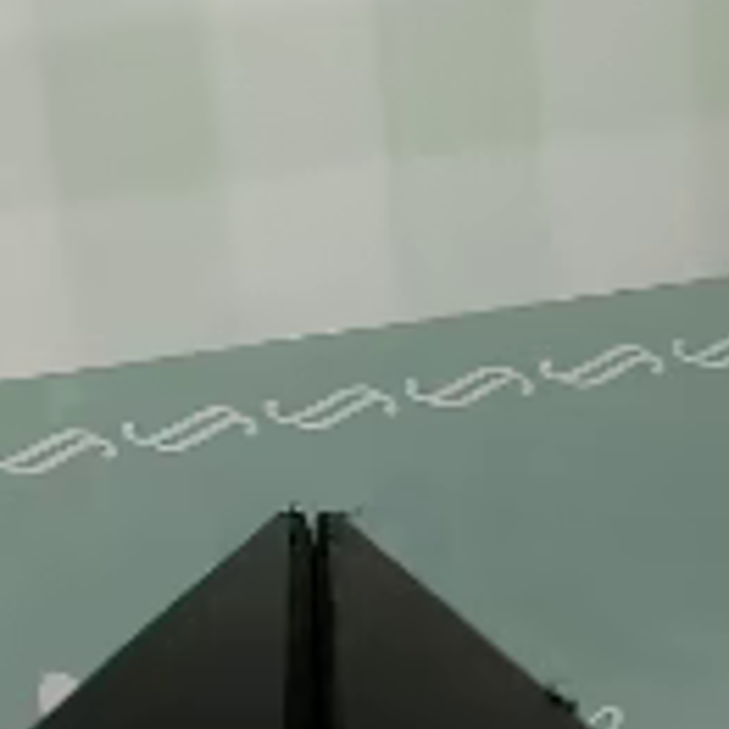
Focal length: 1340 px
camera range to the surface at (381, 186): 32.1 centimetres
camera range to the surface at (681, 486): 35.0 centimetres
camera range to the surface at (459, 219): 32.6 centimetres
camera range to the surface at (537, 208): 32.9 centimetres
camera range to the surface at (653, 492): 34.9 centimetres
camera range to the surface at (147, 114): 30.7 centimetres
